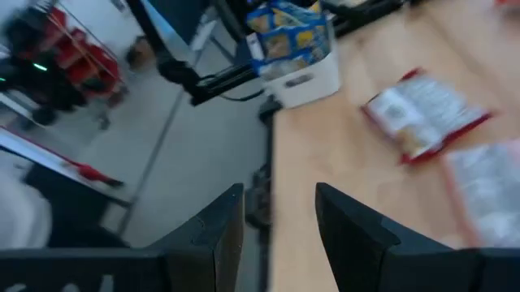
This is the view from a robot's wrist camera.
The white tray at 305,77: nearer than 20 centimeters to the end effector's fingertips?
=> No.
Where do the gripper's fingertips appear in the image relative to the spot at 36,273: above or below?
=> In the image, the gripper's fingertips are above the spot at 36,273.
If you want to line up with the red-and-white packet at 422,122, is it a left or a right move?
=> Right, no doubt.
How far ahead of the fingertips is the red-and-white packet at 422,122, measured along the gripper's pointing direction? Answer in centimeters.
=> Estimated 22.0 centimeters.
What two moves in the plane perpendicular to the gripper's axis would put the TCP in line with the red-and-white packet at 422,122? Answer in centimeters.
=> Move the gripper 19.4 centimeters to the right and 2.8 centimeters down.
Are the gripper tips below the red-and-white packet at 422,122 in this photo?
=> Yes.
